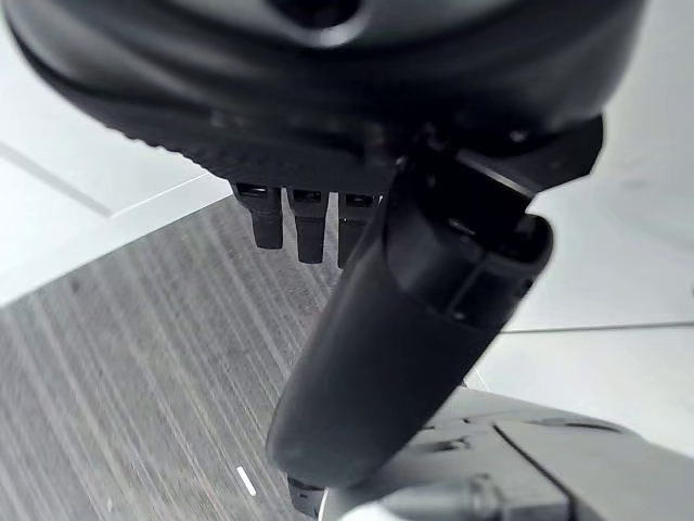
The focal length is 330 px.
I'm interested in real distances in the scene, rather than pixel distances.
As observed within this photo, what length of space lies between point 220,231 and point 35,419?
442 millimetres

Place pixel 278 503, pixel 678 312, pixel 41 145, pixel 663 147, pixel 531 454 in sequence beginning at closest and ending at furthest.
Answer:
pixel 531 454 < pixel 663 147 < pixel 678 312 < pixel 41 145 < pixel 278 503

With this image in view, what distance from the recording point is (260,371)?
1.913 feet

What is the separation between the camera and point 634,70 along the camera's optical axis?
4.64 inches

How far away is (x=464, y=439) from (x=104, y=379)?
689mm

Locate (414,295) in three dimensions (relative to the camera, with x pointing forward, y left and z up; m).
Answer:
(0.049, -0.008, -0.003)

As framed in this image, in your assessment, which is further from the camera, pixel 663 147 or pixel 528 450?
pixel 663 147

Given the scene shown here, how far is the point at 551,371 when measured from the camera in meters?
0.323

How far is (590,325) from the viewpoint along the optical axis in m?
0.227

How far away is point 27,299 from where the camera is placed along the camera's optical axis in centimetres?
58.3

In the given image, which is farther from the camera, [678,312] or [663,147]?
[678,312]

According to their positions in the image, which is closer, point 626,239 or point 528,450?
point 528,450

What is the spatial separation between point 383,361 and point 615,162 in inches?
6.20

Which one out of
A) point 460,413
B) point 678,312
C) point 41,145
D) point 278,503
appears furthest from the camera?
point 278,503

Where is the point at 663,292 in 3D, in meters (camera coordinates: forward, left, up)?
(0.161, -0.150, -0.010)

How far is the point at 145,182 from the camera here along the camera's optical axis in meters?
0.500

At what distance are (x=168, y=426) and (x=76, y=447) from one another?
0.154 m

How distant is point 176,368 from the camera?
575mm

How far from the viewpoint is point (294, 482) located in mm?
89

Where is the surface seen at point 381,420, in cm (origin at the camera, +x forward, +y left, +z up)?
(6.1, -0.4, -2.7)

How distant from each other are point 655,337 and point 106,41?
250mm

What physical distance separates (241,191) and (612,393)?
296 mm

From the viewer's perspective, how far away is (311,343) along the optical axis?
0.217 ft
